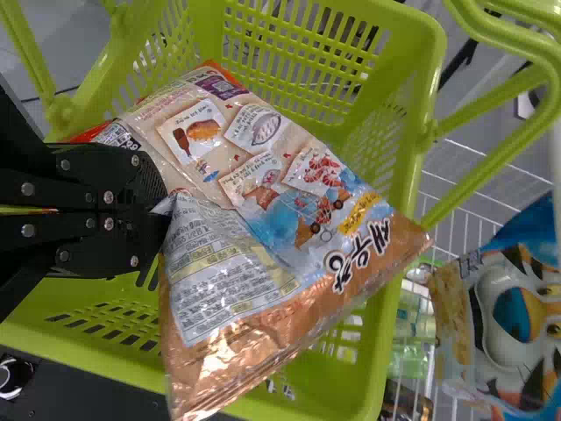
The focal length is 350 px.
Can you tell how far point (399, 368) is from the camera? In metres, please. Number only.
0.634
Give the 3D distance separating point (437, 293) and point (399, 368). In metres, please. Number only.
0.260
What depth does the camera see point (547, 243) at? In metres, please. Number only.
0.349
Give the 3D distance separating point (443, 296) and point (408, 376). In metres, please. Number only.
0.281
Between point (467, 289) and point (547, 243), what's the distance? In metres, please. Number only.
0.097
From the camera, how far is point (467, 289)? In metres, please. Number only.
0.404
